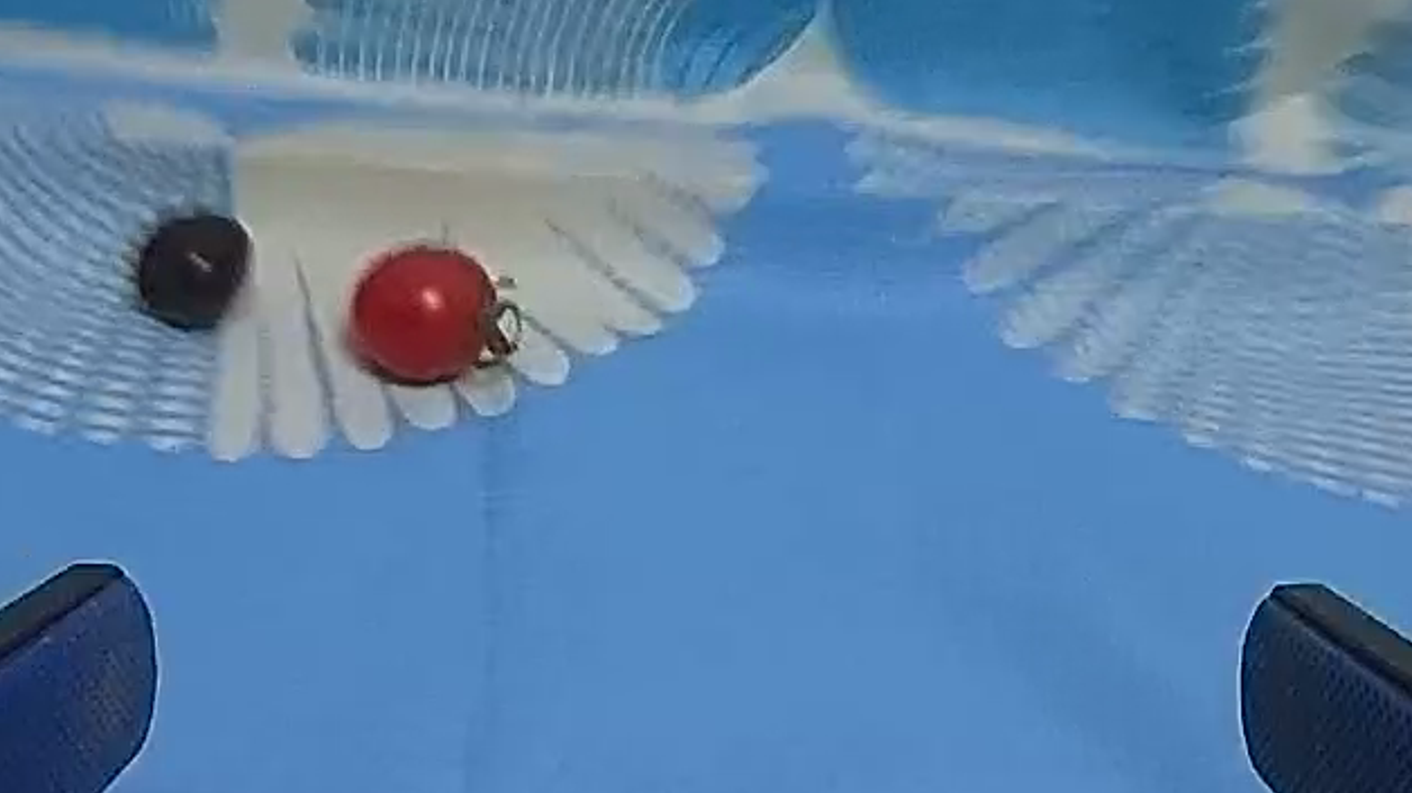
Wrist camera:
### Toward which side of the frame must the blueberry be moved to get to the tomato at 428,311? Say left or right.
right

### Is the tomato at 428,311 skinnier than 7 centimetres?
Yes

